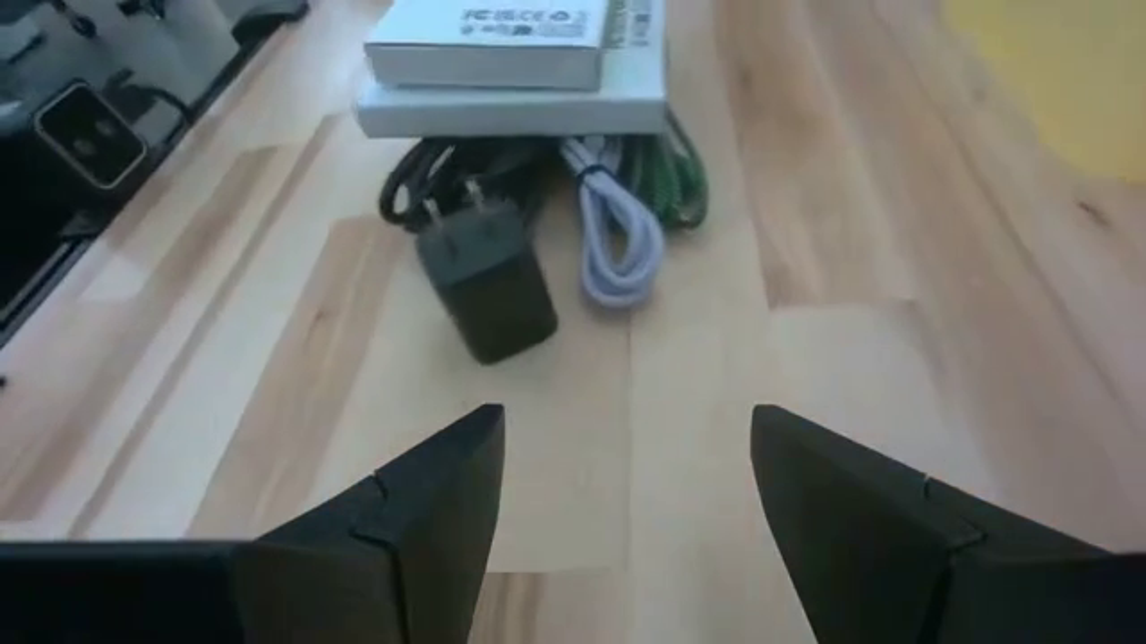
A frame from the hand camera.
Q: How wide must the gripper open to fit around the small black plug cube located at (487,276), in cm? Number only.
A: 2.9
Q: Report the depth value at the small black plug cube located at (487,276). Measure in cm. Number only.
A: 16.5
